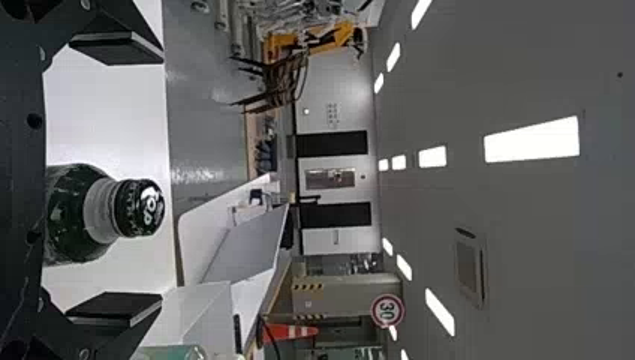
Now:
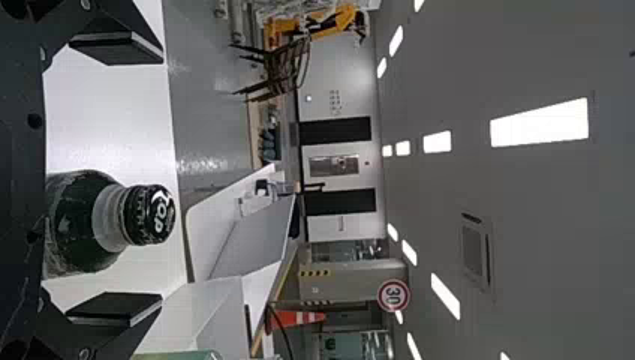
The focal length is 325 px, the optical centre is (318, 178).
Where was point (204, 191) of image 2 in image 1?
[198, 200]
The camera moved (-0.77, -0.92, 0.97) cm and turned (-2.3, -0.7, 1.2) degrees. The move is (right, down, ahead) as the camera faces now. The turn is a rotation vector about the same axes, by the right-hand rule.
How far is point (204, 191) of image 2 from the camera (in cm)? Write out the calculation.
Match in image 1: (198, 200)
Lens distortion: small
With the camera's turn undone = (198, 200) rotated by (2.3, 0.7, -1.2) degrees = (203, 189)
Parallax in y = 189 - 191 = -2 px, too small to triangulate
Depth: about 259.9 cm
